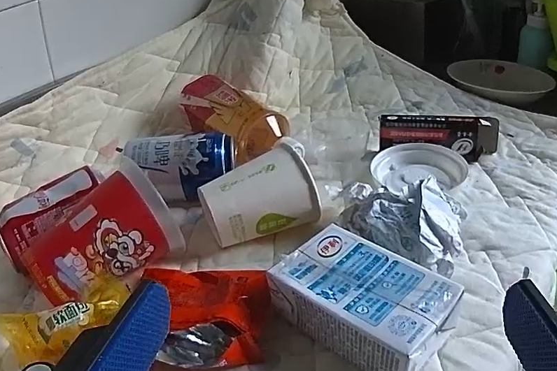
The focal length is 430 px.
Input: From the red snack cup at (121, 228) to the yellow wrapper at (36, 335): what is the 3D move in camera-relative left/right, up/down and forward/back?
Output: Left 3cm, down 6cm, back 8cm.
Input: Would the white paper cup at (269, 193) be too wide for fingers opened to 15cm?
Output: No.
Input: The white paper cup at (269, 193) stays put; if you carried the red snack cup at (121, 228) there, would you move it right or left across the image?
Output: Right.
